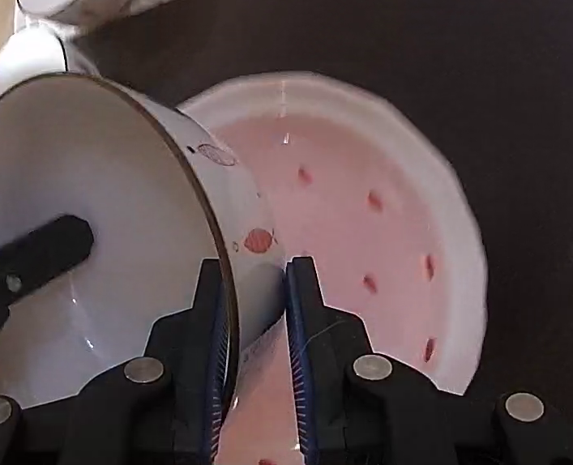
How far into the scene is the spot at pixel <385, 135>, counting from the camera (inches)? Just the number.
7.8
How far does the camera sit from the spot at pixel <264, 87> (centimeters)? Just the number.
22.1
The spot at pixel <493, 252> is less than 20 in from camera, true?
Yes.
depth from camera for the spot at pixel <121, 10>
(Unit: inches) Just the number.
13.0
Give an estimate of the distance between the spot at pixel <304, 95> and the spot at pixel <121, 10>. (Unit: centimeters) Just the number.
20.3
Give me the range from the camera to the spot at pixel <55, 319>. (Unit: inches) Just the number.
6.7
